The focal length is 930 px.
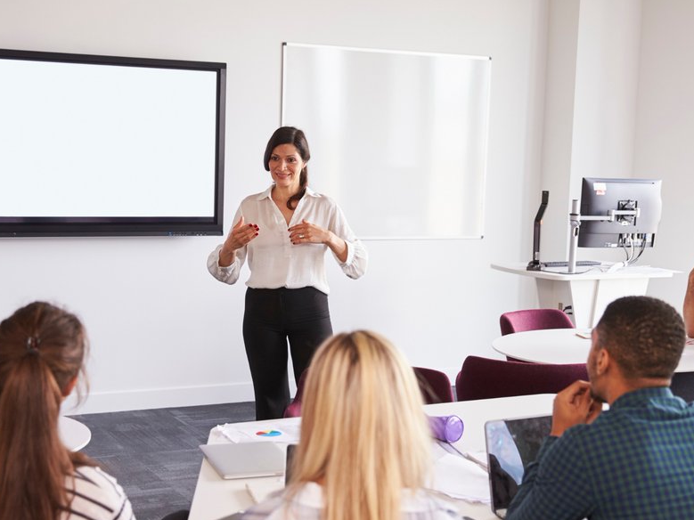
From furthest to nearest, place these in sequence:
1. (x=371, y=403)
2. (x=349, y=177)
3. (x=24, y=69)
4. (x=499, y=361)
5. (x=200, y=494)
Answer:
(x=349, y=177) → (x=24, y=69) → (x=499, y=361) → (x=200, y=494) → (x=371, y=403)

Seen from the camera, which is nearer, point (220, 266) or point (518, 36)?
point (220, 266)

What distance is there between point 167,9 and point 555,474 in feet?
14.8

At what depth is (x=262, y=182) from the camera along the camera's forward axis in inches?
237

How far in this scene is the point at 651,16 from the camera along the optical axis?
6.73 meters

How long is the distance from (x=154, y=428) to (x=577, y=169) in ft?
11.3

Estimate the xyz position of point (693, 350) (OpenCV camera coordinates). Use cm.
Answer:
(156, 41, 421)

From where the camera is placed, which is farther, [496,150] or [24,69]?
[496,150]

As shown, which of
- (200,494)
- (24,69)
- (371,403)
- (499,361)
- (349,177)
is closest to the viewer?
(371,403)

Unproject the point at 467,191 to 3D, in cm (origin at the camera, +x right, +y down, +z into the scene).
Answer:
(85, -48, 665)

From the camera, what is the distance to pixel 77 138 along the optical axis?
5.49m

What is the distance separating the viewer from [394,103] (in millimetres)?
6330

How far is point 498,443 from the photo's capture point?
2245mm

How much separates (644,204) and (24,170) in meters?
3.68

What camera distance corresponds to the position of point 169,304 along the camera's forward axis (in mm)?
5872

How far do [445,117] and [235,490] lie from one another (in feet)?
15.0

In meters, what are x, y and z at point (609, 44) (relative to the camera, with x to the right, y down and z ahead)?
(1.87, -1.53, 6.71)

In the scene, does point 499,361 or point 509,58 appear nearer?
point 499,361

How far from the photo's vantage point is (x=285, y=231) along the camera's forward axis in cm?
436

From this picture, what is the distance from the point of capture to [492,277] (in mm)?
6833

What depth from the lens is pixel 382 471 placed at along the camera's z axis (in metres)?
1.53

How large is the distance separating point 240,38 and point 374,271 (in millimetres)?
1776

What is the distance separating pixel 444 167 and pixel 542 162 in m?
0.84
